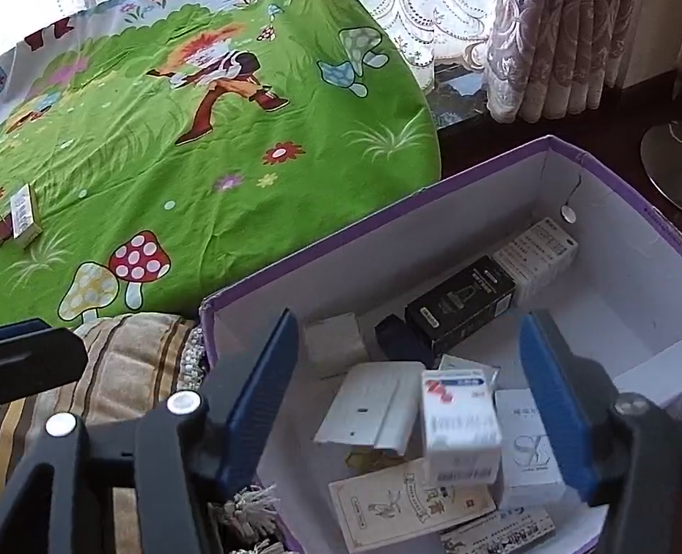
What depth would a depth sensor at the camera report for the spot at pixel (x=459, y=99)? Use cm. Use a full sentence.
=> In camera coordinates, the spot at pixel (x=459, y=99) has a depth of 113.5 cm.
what is distance of the spot at pixel (x=207, y=412) to the camera
Use cm. Use a full sentence.
=> Relative to the camera, the spot at pixel (x=207, y=412) sits at a depth of 8.4 cm.
Between the spot at pixel (x=307, y=252) and the spot at pixel (x=590, y=484), which is nearer the lens? Use a full sentence.
=> Of the spot at pixel (x=590, y=484) and the spot at pixel (x=307, y=252), the one in front from the camera's view is the spot at pixel (x=590, y=484).
Less than 100 cm from the camera: is that where the spot at pixel (x=107, y=7) is? (Y/N)
=> Y
